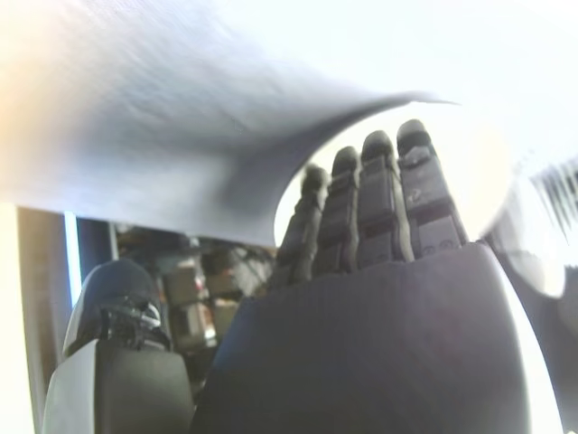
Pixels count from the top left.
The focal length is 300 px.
Prompt: Please give distance of pixel (398, 33) from pixel (172, 79). Give it in centimeters.
Response: 10.0

Prompt: Please give distance of pixel (273, 101) from pixel (156, 99). Give it in centimeters.
Response: 5.5

Prompt: Please give distance of pixel (335, 110) from pixel (388, 72). Give it in centimeters.
Response: 3.6

Prompt: How far away does pixel (335, 110) sit from the point where this was shot? Give it in centimeters.
Response: 17.6

Prompt: Compared to pixel (398, 33), how much farther from the lens is pixel (388, 72)? Give it in centimeters.
Response: 2.4

Prompt: I want to know how far pixel (189, 126) is from the camera. Give it in centimeters.
Response: 16.1

Prompt: How far away does pixel (172, 79) sit from the point where this was shot? Give it in centimeters.
Response: 12.7

Prompt: Give me the depth of pixel (156, 99). Give it in centimeters.
Response: 13.7

